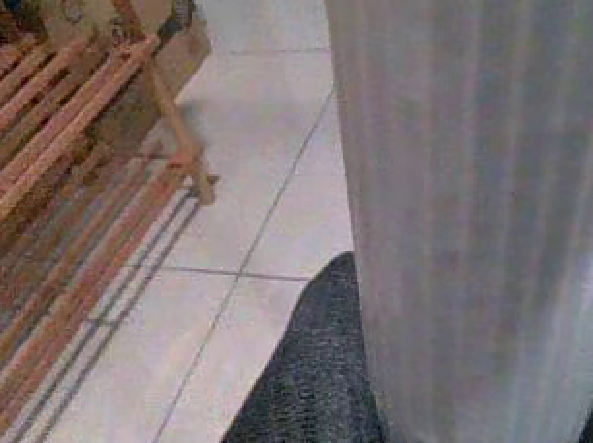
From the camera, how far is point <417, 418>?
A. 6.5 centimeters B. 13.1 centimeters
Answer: A
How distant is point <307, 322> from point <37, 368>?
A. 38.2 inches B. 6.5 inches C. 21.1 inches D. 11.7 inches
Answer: A
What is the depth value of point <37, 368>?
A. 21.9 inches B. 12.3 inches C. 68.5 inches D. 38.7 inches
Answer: D
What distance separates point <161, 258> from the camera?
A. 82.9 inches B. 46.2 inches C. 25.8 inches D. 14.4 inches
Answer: B
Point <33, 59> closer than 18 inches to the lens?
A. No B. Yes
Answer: A
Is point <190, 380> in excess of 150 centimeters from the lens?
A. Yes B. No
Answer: B
